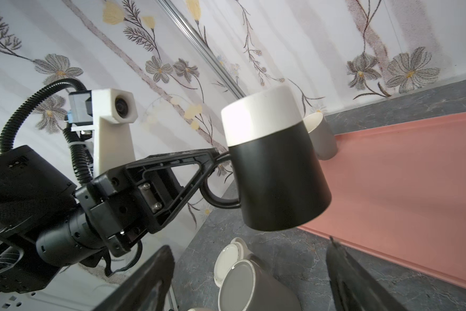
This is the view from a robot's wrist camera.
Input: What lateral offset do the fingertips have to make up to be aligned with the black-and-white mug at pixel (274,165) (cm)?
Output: 2.1 cm to the right.
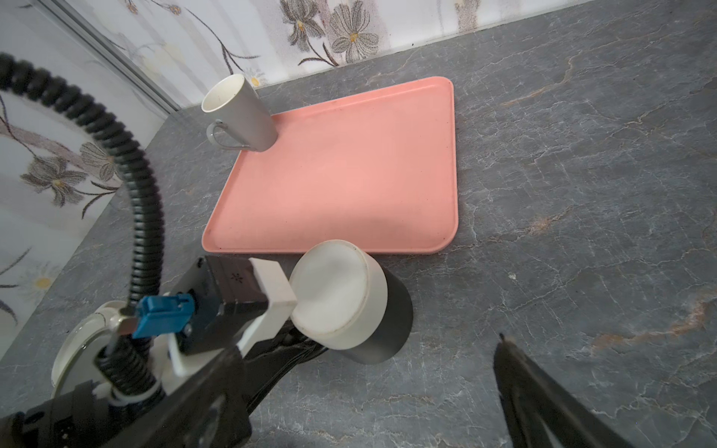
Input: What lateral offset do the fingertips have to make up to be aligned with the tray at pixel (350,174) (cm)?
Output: 2.2 cm to the left.
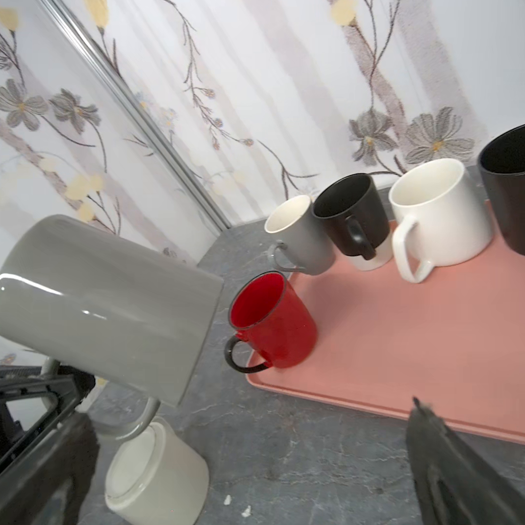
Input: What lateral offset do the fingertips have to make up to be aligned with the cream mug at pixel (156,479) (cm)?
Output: 9.0 cm to the left.
